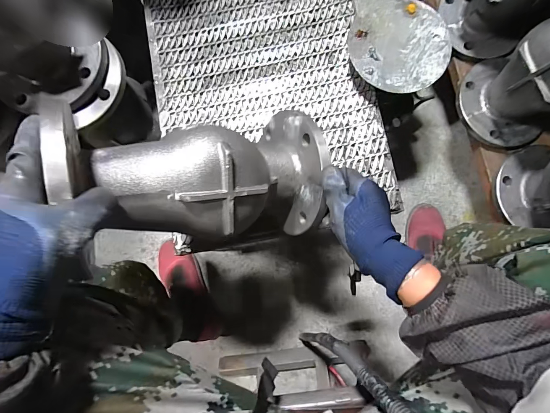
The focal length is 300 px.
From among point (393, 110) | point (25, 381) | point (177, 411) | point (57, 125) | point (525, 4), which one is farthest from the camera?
point (393, 110)

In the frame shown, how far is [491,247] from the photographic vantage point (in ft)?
1.350

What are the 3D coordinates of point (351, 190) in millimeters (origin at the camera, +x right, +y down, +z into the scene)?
(84, -17, 321)

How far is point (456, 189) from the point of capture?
0.683 m

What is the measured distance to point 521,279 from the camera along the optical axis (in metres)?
0.291

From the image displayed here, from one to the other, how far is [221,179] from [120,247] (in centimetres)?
54.1

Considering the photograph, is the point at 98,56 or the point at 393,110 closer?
the point at 98,56

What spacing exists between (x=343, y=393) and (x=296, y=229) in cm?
26.2

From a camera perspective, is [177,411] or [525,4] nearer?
[177,411]

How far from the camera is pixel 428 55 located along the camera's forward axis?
474 mm

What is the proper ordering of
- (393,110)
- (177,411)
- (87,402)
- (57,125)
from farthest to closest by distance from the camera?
1. (393,110)
2. (177,411)
3. (87,402)
4. (57,125)

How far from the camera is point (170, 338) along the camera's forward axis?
1.634 feet

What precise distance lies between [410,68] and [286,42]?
224 mm

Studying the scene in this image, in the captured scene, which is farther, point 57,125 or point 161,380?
point 161,380

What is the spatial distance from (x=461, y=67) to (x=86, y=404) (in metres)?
0.754

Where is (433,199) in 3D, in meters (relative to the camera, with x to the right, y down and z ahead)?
(0.373, -0.016, 0.682)

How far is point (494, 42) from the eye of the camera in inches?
21.64

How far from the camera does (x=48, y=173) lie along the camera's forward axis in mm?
232

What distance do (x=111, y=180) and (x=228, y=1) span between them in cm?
45.6

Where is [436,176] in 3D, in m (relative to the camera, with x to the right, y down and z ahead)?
(0.385, -0.071, 0.688)

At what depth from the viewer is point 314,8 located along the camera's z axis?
54.6 cm

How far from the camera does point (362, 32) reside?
0.485 m

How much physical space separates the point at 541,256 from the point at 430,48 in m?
0.364
